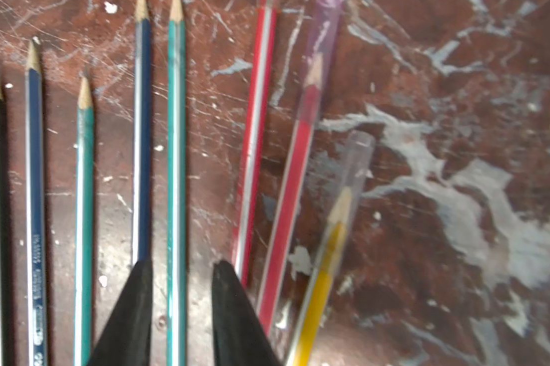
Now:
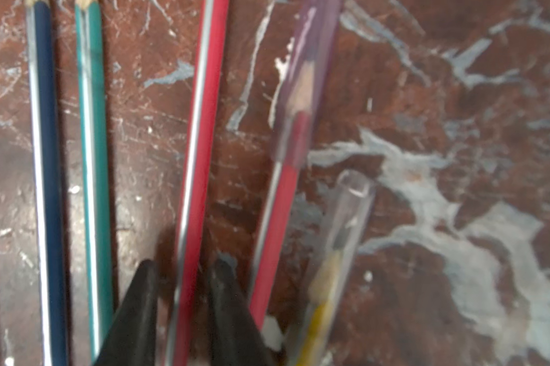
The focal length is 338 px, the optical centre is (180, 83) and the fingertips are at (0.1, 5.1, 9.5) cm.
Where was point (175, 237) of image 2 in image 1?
[231, 183]
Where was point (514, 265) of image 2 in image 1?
[492, 208]
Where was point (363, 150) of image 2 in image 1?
[369, 120]
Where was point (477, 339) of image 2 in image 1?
[467, 269]
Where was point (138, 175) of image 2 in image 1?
[205, 138]
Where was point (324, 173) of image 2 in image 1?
[341, 136]
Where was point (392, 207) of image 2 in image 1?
[393, 162]
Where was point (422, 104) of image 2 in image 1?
[411, 86]
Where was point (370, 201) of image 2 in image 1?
[372, 151]
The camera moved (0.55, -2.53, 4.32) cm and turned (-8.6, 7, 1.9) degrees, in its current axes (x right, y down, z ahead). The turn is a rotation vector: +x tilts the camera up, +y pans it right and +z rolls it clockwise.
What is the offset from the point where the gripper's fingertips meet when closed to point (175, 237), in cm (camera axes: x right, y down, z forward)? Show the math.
In image 1: (231, 183)
Lens distortion: small
With the camera's turn undone = (231, 183) rotated by (8.6, -7, -1.9) degrees = (191, 128)
Shift in y = 128 - 237 = -109 px
Pixels from centre = 128 - 83 = 45 px
Depth = (focal length * move down - pixels from centre * move ahead) / shift = (338 * (-2.53) - 45 * 4.32) / (-109) = (-855.14 - 194.4) / (-109) = -1049.54 / (-109) = 9.6 cm
Right of the camera: about -0.1 cm
Down from the camera: about 4.1 cm
From the fingertips = (right, down, depth) - fingertips = (-0.1, 4.1, 9.6) - (0.1, 5.1, 9.5) = (-0.2, -1.0, 0.1) cm
Between the fingers? maybe
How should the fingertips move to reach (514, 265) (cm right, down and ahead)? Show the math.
In image 1: (492, 208)
Lens distortion: small
With the camera's turn undone = (492, 208) rotated by (8.6, -7, -1.9) degrees = (416, 136)
Shift in y = 136 - 265 = -129 px
Pixels from centre = 136 - 83 = 53 px
Depth = (focal length * move down - pixels from centre * move ahead) / shift = (338 * (-2.53) - 53 * 4.32) / (-129) = (-855.14 - 228.96) / (-129) = -1084.1 / (-129) = 8.4 cm
Right of the camera: about 8.3 cm
Down from the camera: about 4.2 cm
From the fingertips = (right, down, depth) - fingertips = (8.3, 4.2, 8.4) - (0.1, 5.1, 9.5) = (8.2, -0.9, -1.1) cm
Between the fingers? no
